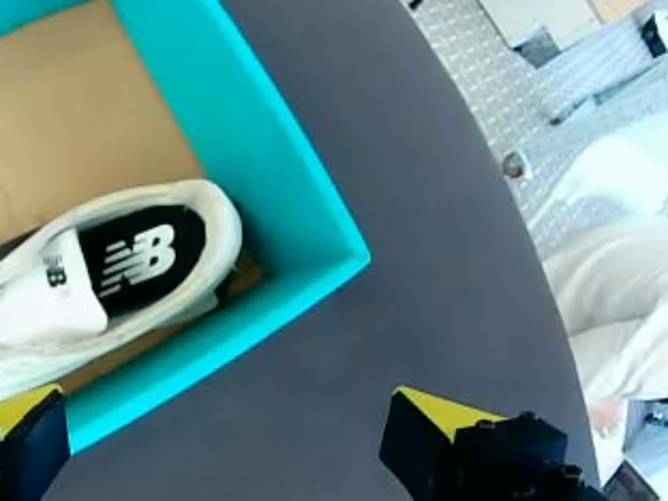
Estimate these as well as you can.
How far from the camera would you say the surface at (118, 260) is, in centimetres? The surface at (118, 260) appears at a camera distance of 24.8 cm.
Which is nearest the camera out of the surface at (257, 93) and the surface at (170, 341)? The surface at (257, 93) and the surface at (170, 341) differ in depth, and the closer of them is the surface at (257, 93).
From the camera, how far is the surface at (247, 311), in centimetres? Seen from the camera, the surface at (247, 311) lies at a depth of 24.1 cm.
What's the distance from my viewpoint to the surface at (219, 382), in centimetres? Looking through the camera, the surface at (219, 382) is about 32.4 cm away.
